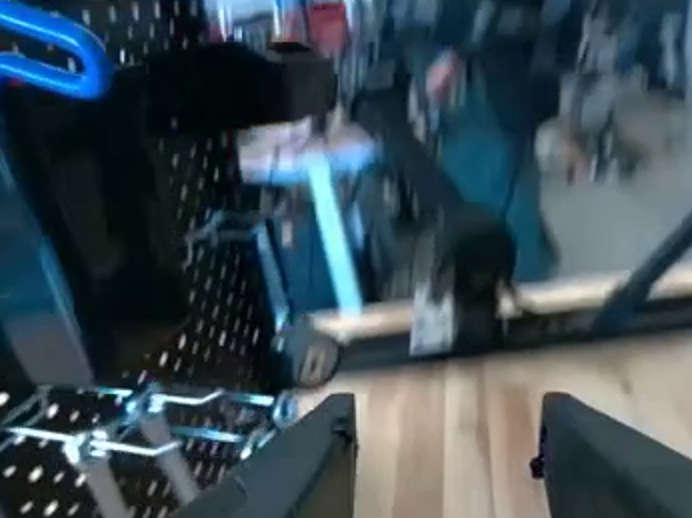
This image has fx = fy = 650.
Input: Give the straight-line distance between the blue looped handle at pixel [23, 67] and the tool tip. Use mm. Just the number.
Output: 250
